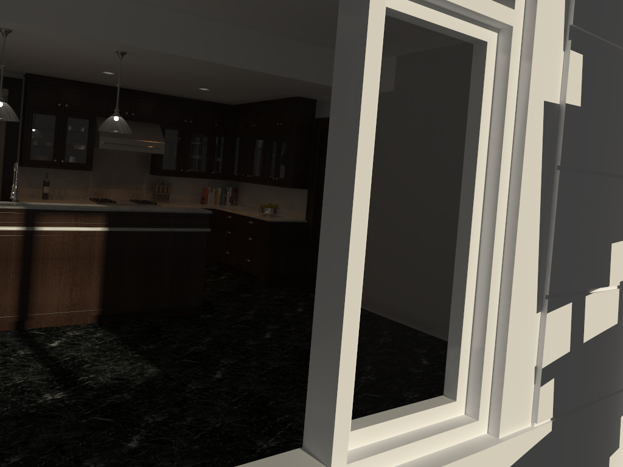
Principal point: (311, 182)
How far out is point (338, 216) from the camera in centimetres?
170

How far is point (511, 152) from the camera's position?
6.96 feet

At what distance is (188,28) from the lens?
5.22 meters

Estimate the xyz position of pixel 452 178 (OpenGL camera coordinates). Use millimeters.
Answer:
(1424, 43, -5429)

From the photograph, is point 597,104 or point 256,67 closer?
point 597,104

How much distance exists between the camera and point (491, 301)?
82.7 inches

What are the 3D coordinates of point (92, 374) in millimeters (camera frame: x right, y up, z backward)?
(-1564, -1371, -3831)

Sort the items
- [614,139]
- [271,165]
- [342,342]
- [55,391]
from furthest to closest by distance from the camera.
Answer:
[271,165] > [55,391] > [614,139] > [342,342]

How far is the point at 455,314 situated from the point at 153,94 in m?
6.97

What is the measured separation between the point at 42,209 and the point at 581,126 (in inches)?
166

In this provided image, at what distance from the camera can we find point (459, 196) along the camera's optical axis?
17.5 feet

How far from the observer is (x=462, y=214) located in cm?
213

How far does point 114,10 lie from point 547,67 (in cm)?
396

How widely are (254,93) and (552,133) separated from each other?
5.53 metres

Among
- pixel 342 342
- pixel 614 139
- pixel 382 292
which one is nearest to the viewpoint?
pixel 342 342

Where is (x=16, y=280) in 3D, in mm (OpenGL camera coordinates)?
(-2511, -834, -4575)

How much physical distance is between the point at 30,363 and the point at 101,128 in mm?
2183

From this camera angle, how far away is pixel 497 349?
2121 mm

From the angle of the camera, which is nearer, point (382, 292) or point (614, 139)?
point (614, 139)

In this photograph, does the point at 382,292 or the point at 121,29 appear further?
the point at 382,292

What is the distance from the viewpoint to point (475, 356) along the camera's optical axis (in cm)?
213

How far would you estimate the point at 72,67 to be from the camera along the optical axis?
643cm

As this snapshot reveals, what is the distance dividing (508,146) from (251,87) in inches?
199
